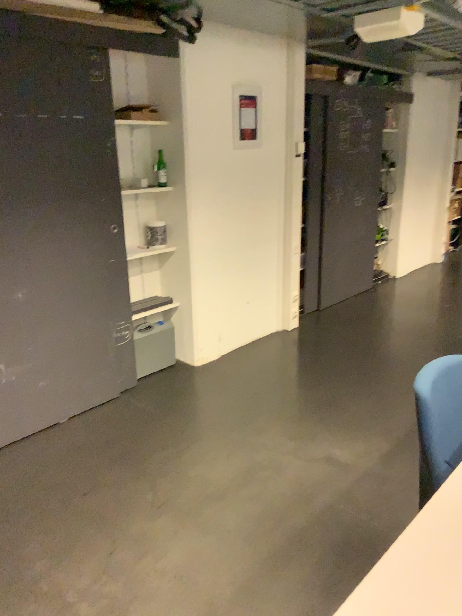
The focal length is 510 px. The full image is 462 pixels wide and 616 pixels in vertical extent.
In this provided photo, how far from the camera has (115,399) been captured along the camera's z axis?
321 cm

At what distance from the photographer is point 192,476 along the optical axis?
2438mm

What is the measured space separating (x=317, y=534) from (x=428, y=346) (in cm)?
221

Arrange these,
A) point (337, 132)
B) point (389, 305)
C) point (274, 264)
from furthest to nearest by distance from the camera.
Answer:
point (389, 305) → point (337, 132) → point (274, 264)

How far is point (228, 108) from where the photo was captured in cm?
349

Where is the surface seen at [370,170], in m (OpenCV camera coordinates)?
(1.37, -1.27, 4.97)

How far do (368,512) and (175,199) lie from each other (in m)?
2.26

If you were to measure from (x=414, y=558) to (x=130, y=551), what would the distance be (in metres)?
1.32

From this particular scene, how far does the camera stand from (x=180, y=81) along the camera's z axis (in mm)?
3188

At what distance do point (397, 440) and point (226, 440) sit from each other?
901 millimetres

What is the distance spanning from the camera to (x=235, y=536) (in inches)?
80.8

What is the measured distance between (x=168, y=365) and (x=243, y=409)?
0.83 m

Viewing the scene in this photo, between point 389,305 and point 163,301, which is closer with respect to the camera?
point 163,301

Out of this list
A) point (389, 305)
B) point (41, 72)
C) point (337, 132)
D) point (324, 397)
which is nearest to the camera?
point (41, 72)

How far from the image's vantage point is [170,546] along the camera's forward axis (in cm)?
201

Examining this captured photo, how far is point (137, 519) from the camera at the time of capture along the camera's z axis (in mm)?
2152

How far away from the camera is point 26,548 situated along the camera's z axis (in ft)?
6.57

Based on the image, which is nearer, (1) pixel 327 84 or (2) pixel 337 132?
(1) pixel 327 84

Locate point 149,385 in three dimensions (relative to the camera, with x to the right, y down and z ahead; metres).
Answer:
(-0.54, 0.56, 3.40)

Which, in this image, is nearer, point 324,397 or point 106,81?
point 106,81

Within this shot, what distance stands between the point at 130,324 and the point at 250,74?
193 cm

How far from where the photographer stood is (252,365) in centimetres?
366

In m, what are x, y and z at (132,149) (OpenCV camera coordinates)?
(-0.63, -0.98, 3.31)
